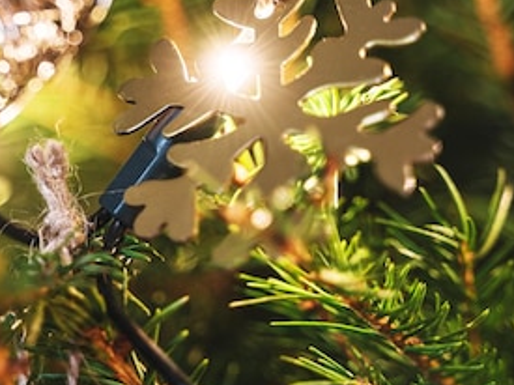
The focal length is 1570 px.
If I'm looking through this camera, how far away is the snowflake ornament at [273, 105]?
0.276 m

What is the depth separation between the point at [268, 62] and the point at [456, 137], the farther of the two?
0.105 m

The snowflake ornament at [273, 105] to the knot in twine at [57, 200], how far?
0.042 m

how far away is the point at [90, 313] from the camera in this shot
0.267 m

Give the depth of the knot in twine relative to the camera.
0.273 m

